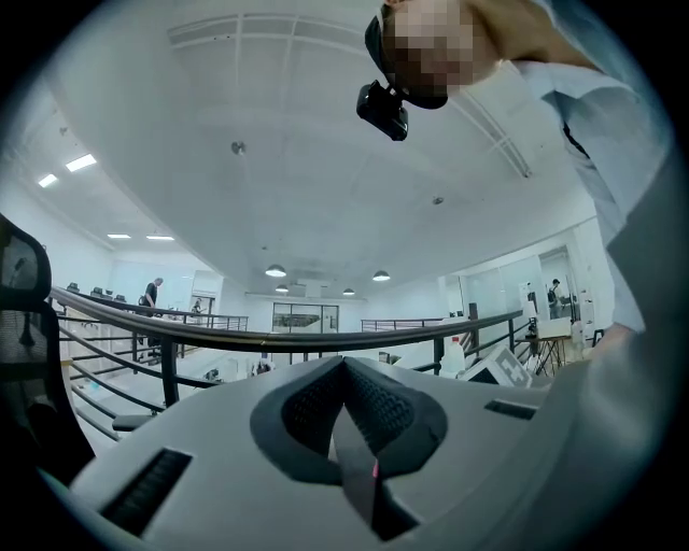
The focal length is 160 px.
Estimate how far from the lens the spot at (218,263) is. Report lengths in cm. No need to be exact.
363 centimetres
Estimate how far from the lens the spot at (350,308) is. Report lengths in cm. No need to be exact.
845 centimetres
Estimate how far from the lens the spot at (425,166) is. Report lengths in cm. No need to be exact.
246 centimetres
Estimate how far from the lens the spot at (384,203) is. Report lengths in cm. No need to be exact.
361 centimetres
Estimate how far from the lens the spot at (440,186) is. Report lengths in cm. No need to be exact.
287 centimetres
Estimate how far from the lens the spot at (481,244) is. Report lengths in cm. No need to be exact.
309 centimetres
